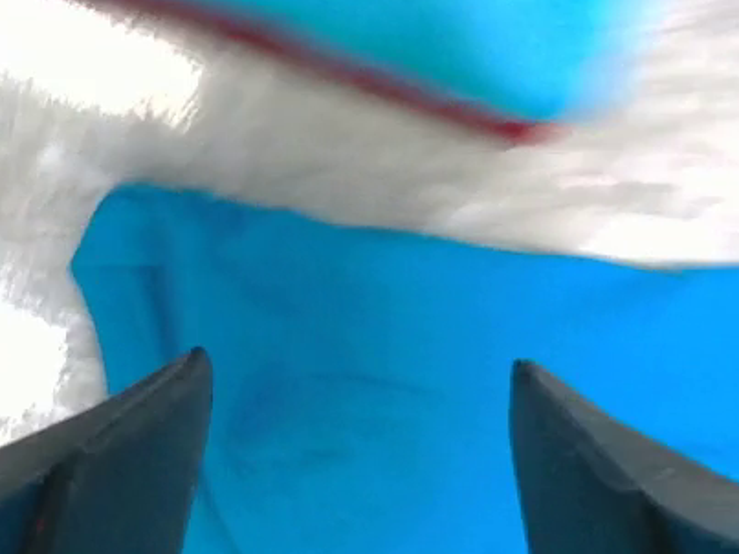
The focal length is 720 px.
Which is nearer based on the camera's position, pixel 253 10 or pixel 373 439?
pixel 253 10

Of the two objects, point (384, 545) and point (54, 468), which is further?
point (384, 545)

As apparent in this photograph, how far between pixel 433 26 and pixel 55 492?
0.151m

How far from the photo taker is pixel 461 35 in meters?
0.194

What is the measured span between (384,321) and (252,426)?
6.3cm

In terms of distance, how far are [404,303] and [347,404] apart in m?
0.045

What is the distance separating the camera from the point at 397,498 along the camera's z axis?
0.970 ft

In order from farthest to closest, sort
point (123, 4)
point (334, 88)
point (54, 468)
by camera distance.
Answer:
point (334, 88), point (123, 4), point (54, 468)

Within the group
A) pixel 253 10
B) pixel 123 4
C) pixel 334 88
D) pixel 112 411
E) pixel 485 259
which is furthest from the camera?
pixel 485 259

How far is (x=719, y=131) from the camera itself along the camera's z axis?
0.316 m

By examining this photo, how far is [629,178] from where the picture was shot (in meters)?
0.306

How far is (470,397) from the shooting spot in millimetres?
296

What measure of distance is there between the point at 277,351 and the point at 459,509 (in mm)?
110

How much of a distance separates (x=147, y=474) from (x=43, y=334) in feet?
0.503

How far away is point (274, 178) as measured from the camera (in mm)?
258

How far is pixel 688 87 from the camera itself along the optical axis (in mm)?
306

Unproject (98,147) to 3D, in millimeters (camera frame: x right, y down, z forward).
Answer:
(-89, -42, 238)

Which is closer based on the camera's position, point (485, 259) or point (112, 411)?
point (112, 411)

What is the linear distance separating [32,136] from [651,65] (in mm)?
240

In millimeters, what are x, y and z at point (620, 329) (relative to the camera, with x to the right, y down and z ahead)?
(110, 23, 311)

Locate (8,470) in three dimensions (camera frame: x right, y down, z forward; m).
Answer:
(-0.043, 0.023, 0.086)

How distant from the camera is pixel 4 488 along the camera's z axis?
79 millimetres

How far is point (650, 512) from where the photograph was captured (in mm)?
72
